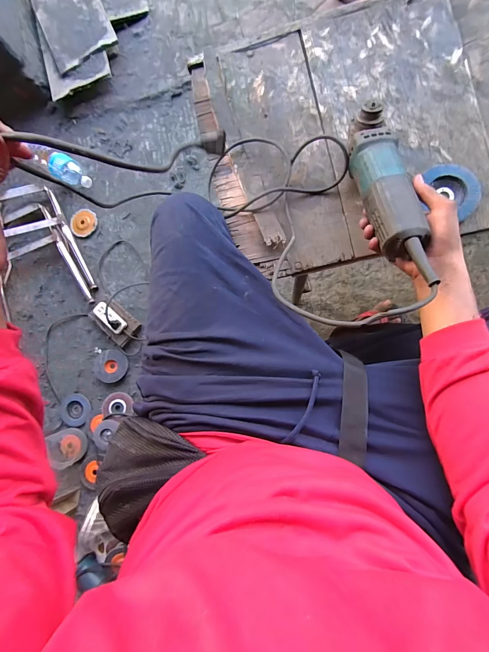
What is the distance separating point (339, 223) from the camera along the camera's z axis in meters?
0.502

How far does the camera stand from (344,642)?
0.157m

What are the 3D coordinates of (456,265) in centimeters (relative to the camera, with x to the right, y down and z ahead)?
(25.6, -7.4, 37.1)

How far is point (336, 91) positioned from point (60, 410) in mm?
1097

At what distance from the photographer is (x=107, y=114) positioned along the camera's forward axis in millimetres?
1001

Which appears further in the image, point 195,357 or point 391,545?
point 195,357

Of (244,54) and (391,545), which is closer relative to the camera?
(391,545)

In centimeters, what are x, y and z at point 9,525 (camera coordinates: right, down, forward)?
(-18.8, 16.0, 24.7)

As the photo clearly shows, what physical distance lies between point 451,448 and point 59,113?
4.546 ft

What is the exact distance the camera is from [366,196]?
0.422 m

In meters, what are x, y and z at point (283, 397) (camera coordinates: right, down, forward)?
(0.050, 0.092, 0.393)

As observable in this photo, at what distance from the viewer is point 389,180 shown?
15.87 inches

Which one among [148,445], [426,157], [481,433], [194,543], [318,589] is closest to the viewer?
[318,589]

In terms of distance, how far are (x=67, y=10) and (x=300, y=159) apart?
1.030 metres

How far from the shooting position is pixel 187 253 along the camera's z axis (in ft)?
1.424

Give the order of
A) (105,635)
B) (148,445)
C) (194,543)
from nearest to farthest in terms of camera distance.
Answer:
(105,635)
(194,543)
(148,445)

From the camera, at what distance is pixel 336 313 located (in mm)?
882

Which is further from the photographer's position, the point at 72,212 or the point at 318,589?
the point at 72,212

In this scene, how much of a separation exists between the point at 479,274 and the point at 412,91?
54.7 centimetres

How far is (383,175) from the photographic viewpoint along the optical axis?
0.410 meters

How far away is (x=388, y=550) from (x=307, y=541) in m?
0.068

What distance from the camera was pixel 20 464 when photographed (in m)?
0.278

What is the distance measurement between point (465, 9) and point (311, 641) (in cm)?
81.5
